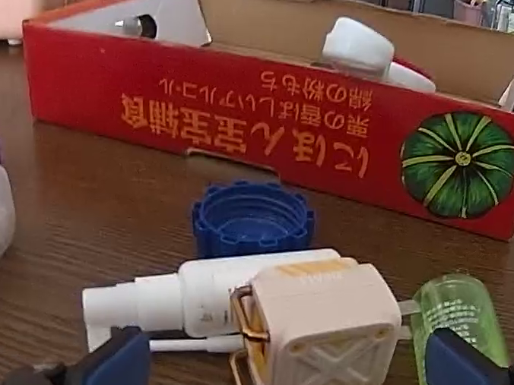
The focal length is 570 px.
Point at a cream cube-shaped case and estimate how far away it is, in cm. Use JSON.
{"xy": [328, 339], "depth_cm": 16.3}
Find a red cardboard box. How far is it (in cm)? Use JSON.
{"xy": [290, 127], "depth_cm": 29.4}
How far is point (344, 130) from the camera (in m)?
0.28
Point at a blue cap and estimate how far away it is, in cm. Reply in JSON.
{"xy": [252, 219], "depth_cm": 26.0}
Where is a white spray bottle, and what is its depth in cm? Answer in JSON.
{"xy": [206, 294], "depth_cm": 19.2}
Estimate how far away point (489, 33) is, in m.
0.44
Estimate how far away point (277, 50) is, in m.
0.52
